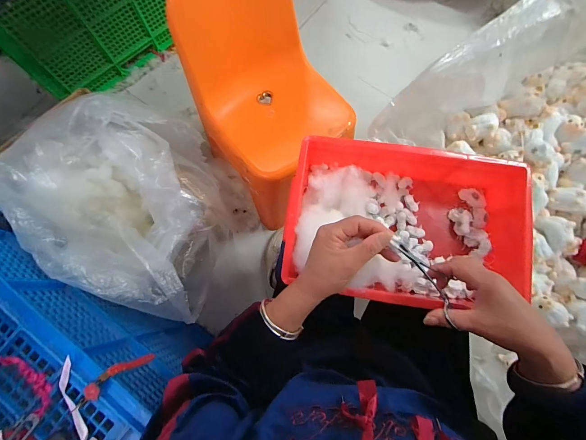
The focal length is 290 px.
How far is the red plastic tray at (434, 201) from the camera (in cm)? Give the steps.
Edge pixels: (286, 211), (532, 241)
Physical span ~ 41.4 cm
Span in the image = sqrt((532 - 286)**2 + (241 - 211)**2) = 248 px
Depth = focal length * physical span / span in the image = 290 * 41.4 / 248 = 48.4 cm
